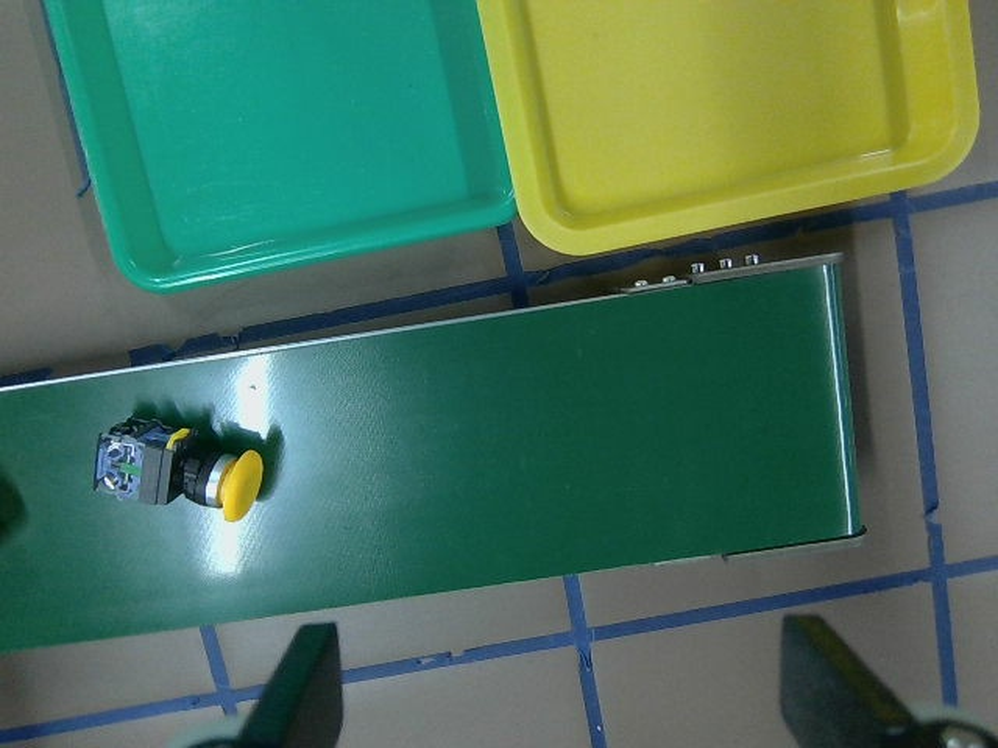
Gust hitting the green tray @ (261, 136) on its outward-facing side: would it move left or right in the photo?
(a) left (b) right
(b)
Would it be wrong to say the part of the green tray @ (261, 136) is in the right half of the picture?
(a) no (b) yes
(b)
